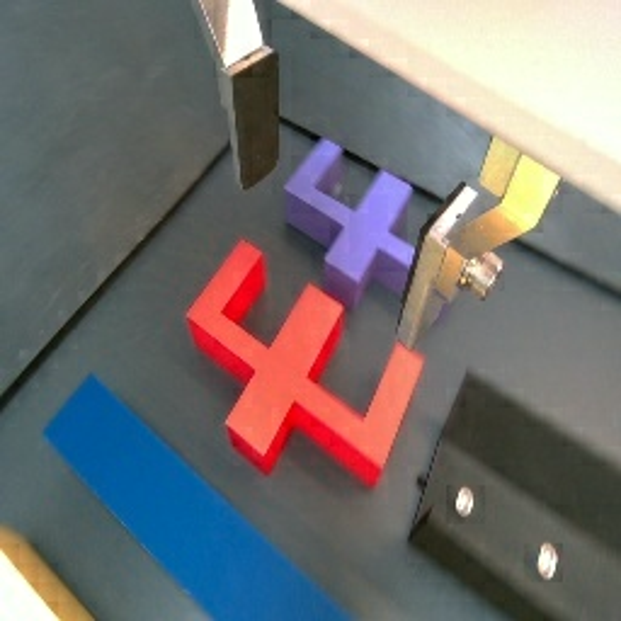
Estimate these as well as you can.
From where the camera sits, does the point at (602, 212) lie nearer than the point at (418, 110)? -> Yes.
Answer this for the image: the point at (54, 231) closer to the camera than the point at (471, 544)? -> No.
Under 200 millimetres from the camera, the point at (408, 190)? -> No.
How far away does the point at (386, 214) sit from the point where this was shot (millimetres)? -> 319 millimetres.
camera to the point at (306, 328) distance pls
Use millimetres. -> 268 millimetres.
